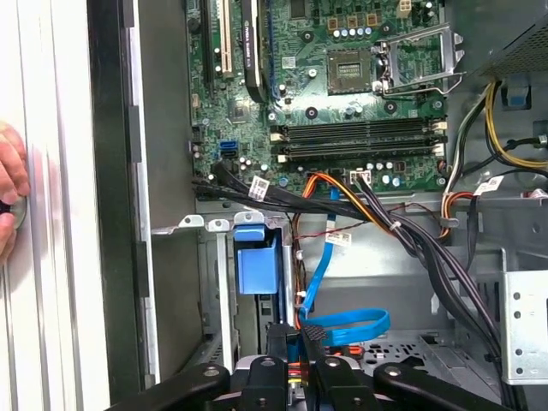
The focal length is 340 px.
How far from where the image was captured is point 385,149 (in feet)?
0.970

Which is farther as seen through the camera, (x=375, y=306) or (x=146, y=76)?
(x=375, y=306)

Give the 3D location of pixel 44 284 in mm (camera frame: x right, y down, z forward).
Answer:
(-259, 85, 383)

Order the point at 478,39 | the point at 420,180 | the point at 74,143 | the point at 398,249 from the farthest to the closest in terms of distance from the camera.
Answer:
1. the point at 74,143
2. the point at 398,249
3. the point at 420,180
4. the point at 478,39

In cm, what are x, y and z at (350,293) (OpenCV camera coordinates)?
(8.1, 8.6, 35.1)

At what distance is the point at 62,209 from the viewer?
0.379 metres

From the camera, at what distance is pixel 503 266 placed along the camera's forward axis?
23.8cm

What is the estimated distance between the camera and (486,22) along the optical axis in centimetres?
25.5

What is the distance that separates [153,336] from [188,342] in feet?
0.377

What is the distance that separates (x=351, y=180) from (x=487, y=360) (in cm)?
16.8

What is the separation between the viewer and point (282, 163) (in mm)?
335

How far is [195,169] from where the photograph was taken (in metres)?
0.340

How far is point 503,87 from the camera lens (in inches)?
12.62

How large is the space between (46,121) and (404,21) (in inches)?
15.54

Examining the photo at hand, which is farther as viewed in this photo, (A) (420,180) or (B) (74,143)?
(B) (74,143)

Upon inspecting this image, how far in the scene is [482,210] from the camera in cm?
26.0

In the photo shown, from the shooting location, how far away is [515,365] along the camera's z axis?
0.591 feet

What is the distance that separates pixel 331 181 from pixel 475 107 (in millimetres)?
154

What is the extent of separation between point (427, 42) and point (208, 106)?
221mm

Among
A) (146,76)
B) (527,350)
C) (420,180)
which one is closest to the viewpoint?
(527,350)

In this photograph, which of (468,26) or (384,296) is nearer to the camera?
(468,26)

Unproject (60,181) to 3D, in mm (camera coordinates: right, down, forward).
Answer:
(-239, -33, 379)

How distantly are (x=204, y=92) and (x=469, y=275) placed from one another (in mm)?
290
